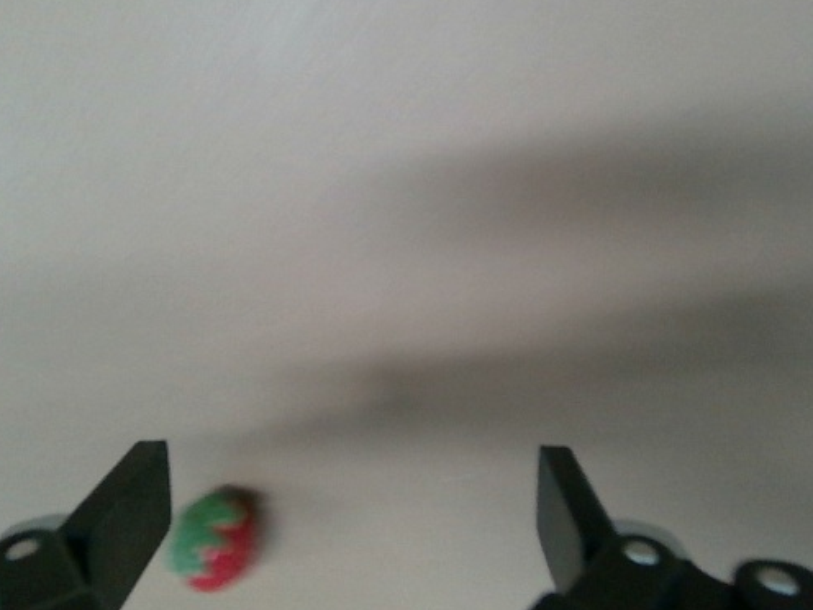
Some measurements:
### Estimate the sideways and vertical offset of the strawberry located at x=215, y=538 from the gripper's line of sight. In cm, please. Tell me briefly.
5.7 centimetres left and 6.2 centimetres down should do it.

### How far ahead along the tool axis is the strawberry located at x=215, y=538 from the TCP? In cm, please. Tell me briefly.
The strawberry located at x=215, y=538 is 6.2 centimetres ahead.

